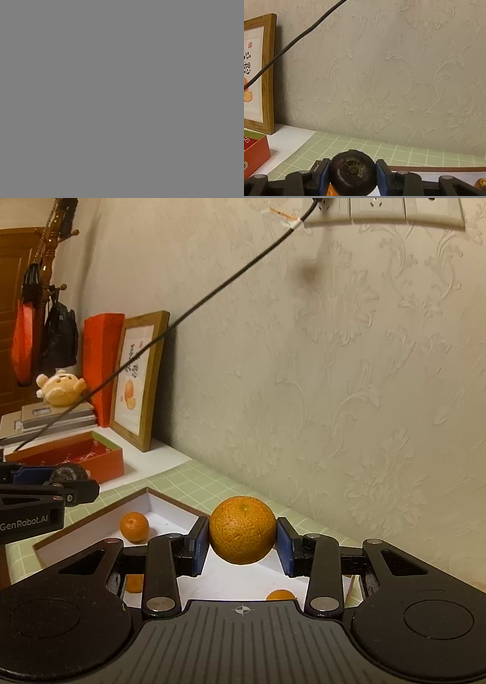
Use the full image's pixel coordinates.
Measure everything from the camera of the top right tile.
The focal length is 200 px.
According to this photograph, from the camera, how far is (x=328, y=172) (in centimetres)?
12.9

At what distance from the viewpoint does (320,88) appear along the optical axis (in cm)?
56.1

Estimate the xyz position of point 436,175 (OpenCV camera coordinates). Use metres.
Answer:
(0.131, 0.137, 0.335)

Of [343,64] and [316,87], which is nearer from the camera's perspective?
[343,64]

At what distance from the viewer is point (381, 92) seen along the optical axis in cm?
50.8

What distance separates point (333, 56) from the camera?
0.525 meters

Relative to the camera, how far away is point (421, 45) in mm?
448

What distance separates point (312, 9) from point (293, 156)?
15.14 inches

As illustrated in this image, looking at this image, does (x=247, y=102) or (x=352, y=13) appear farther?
(x=247, y=102)

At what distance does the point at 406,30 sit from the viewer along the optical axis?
448mm

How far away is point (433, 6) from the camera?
413 mm

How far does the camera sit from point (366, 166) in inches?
5.52

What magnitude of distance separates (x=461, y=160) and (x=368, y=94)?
282 millimetres

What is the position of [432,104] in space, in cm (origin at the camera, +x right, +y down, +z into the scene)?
(16.1, 1.4, 47.4)

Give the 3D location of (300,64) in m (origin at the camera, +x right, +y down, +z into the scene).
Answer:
(-0.185, -0.100, 0.564)

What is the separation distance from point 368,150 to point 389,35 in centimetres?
27.5

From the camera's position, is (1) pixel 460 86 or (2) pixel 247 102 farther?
(2) pixel 247 102

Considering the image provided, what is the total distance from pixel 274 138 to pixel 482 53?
57.9cm

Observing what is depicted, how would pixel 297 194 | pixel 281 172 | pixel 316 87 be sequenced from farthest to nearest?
pixel 316 87, pixel 281 172, pixel 297 194

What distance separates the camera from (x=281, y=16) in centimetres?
54.3

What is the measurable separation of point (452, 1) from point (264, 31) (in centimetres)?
49.8

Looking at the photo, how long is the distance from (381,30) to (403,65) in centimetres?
9.8

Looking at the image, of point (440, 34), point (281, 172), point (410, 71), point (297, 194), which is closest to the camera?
point (297, 194)
